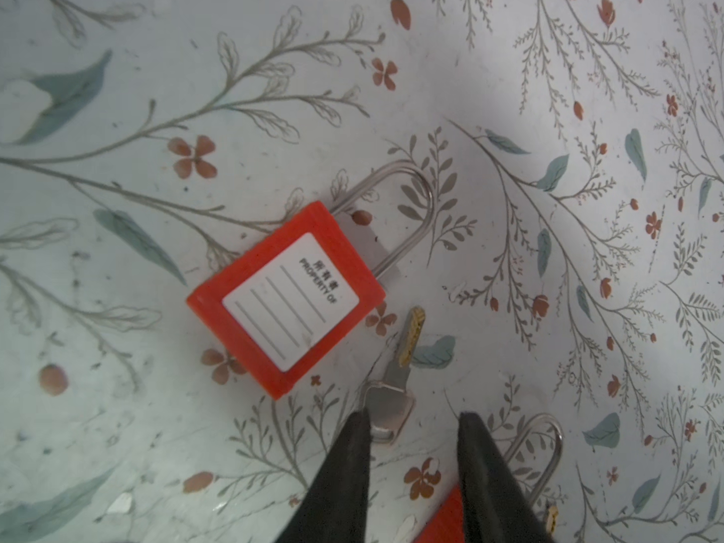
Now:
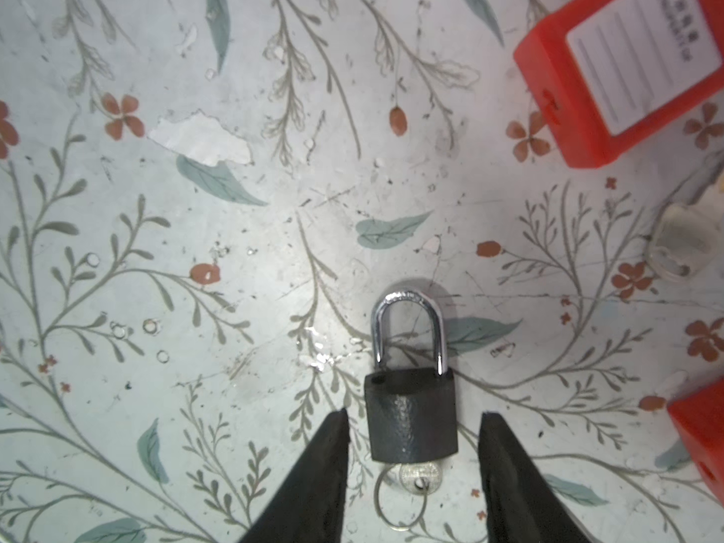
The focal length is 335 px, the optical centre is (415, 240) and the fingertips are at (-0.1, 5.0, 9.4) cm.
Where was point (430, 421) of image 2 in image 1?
out of view
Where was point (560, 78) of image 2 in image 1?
[225, 334]
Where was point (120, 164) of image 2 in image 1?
out of view
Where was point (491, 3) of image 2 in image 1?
[165, 249]
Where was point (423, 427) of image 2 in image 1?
out of view
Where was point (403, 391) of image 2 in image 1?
out of view
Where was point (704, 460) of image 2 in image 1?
out of view
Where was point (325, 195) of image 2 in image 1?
out of view
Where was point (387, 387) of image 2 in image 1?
out of view
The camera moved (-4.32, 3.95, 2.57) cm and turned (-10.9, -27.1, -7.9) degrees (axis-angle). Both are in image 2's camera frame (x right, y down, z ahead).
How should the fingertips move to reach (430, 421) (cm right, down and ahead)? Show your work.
Same point in image 1: out of view, so can't triangulate
Depth by eye ≈ 11.5 cm
Right of the camera ≈ 0.5 cm
Down from the camera ≈ 5.8 cm
Offset = (right, down, depth) − fingertips = (0.5, 5.8, 11.5) − (-0.1, 5.0, 9.4) = (0.6, 0.8, 2.1) cm
Would the fingertips close on that exact spot? maybe
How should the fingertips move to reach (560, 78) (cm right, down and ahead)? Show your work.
Same point in image 1: (225, 334)
Lens distortion: small, but non-square pixels can throw off triangulation
Depth by eye ≈ 8.8 cm
Right of the camera ≈ 3.8 cm
Down from the camera ≈ -4.0 cm
Offset = (right, down, depth) − fingertips = (3.8, -4.0, 8.8) − (-0.1, 5.0, 9.4) = (3.9, -9.0, -0.6) cm
Would the fingertips close on that exact spot? no
